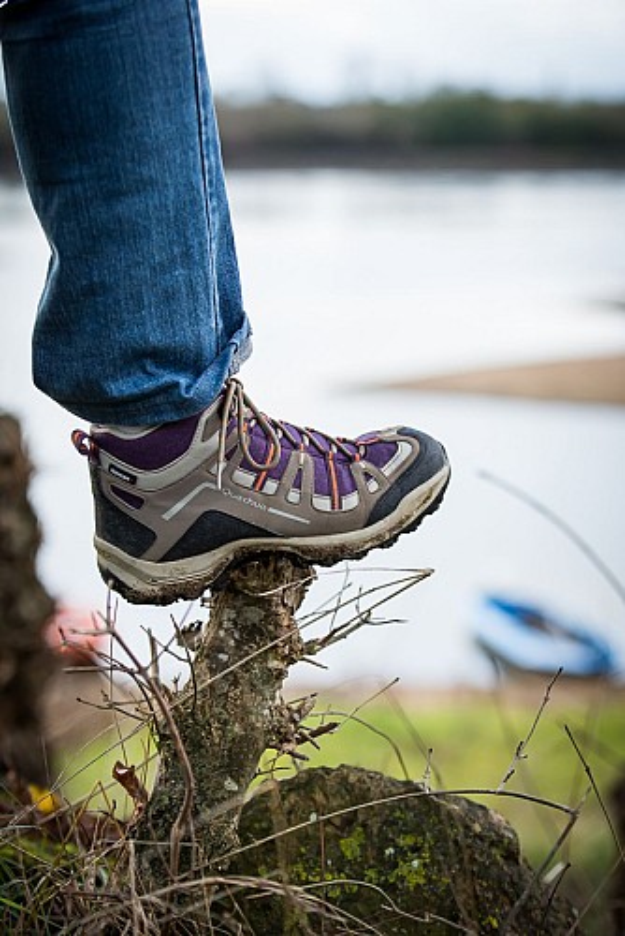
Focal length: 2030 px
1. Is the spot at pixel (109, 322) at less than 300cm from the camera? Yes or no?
yes
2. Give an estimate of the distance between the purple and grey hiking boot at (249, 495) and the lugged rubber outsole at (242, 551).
5cm
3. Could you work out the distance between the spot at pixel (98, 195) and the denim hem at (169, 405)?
17cm
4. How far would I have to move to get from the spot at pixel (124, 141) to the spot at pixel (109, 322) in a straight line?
13cm
